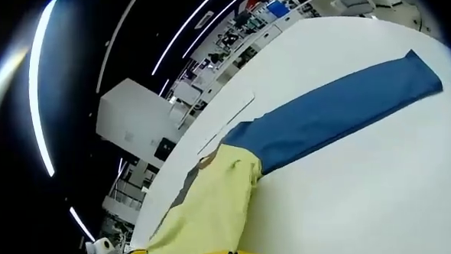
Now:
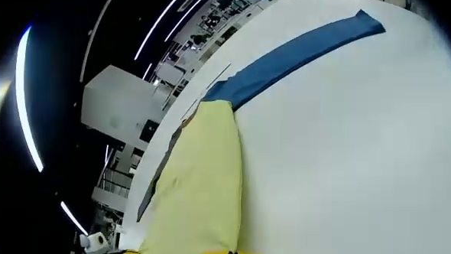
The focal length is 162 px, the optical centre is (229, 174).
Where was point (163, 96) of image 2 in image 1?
[180, 114]
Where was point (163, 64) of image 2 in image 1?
[180, 82]
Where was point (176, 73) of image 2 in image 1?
[193, 93]
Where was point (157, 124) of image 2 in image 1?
[172, 143]
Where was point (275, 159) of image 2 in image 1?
out of view
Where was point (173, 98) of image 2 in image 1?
[190, 118]
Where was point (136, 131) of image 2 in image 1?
[151, 147]
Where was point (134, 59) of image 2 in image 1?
[152, 74]
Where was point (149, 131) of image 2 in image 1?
[164, 149]
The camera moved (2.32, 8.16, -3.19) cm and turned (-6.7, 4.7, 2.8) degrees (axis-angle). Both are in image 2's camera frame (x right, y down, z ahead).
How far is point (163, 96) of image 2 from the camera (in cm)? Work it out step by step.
In image 1: (180, 114)
Lens distortion: too large to triangulate
Depth ~ 224.7 cm
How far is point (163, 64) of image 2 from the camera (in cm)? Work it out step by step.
In image 1: (180, 82)
Lens distortion: too large to triangulate
Depth ~ 181.8 cm
